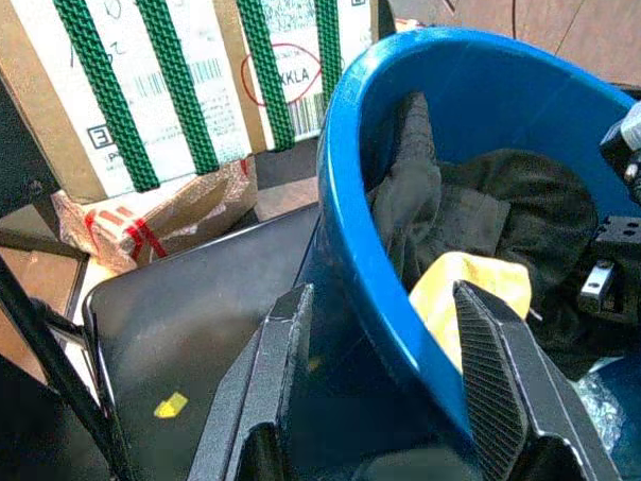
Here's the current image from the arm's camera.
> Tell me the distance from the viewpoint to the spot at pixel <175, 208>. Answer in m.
around 0.78 m
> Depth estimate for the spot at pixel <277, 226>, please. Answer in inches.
around 23 in
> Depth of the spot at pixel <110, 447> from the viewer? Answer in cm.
around 42 cm
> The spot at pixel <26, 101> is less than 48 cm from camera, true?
yep
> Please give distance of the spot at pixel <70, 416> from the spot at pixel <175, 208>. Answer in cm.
around 43 cm
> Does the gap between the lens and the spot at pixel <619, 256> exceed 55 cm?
nope
